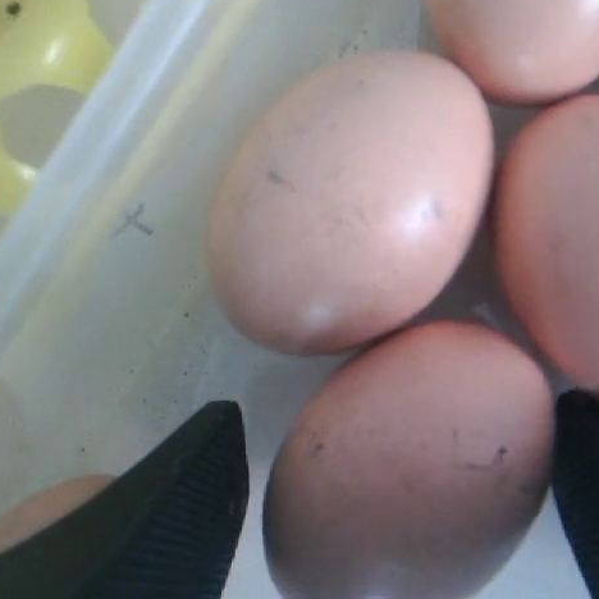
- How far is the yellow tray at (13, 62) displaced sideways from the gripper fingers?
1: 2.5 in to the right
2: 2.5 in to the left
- 2: 2.5 in to the left
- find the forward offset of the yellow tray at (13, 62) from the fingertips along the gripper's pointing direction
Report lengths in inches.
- 0.4 in
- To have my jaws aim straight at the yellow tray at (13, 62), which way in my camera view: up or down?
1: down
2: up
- 2: up
